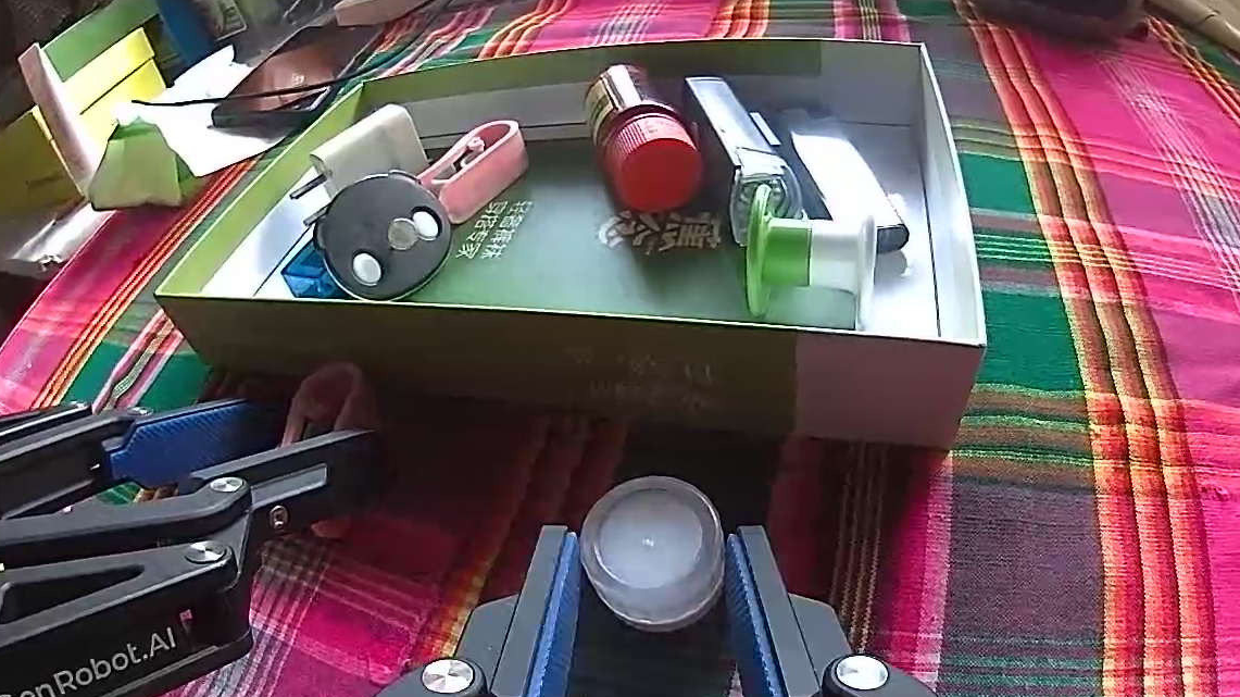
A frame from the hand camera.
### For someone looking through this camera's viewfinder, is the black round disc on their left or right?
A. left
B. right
A.

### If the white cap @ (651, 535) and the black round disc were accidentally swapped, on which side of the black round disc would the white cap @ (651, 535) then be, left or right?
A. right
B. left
B.

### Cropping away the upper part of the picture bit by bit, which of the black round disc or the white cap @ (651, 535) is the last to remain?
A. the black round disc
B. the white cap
B.

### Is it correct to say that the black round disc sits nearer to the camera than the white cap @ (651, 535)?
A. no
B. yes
A.

